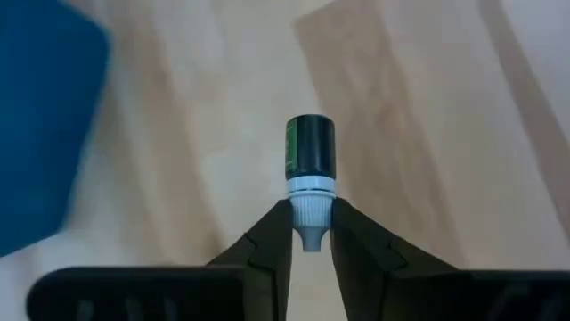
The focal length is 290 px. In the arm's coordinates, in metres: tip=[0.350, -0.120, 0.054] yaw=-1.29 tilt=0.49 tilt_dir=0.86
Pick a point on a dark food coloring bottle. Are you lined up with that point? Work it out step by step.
Dark food coloring bottle: pixel (310, 165)
Going straight down, the gripper lands at: (313, 213)
Offset right in the image ≈ 0.001 m
Offset up in the image ≈ 0.017 m
Image right, in the arm's axes = (cos(yaw), sin(yaw)) = (cos(-1.29), sin(-1.29)) = (0.277, -0.961)
Image up, in the arm's axes = (-sin(yaw), cos(yaw)) = (0.961, 0.277)
Move = offset right × image right + offset up × image up = 0.001 × (0.277, -0.961) + 0.017 × (0.961, 0.277) = (0.017, 0.004) m
Target = tip + move = (0.350, -0.120) + (0.017, 0.004) = (0.367, -0.116) m
Length of the move = √(0.017² + 0.004²) = 0.017 m
Lined up (within 0.02 m)? 0.017 < 0.02, so yes
